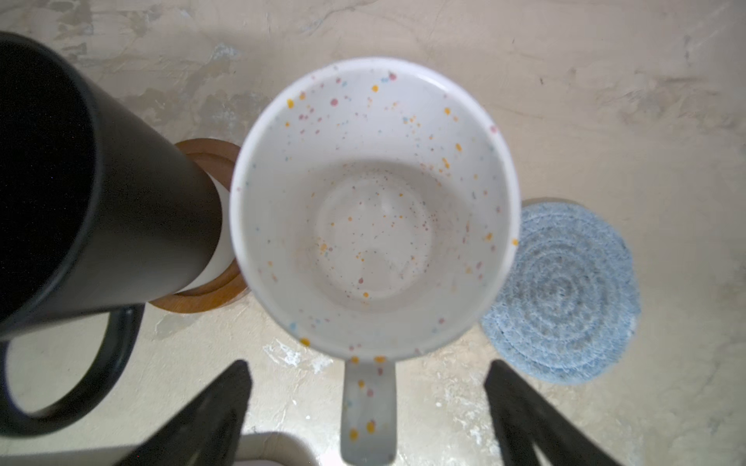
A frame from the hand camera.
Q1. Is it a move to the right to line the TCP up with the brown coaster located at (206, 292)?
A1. nope

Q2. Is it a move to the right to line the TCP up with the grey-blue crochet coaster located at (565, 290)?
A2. yep

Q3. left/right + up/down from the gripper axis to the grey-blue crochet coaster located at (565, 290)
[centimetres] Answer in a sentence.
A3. Move the gripper 12.9 centimetres to the right and 2.1 centimetres down.

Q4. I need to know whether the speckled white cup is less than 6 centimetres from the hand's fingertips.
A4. nope

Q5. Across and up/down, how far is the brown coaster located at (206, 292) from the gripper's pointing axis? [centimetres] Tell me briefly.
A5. You'd move 10.2 centimetres to the left and 2.2 centimetres down.

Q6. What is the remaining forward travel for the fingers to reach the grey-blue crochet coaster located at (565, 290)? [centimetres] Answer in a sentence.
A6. Measured along the approach axis, the fingertips are short of the grey-blue crochet coaster located at (565, 290) by 7.1 centimetres.

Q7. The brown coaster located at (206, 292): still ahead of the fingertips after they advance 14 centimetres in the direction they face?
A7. nope

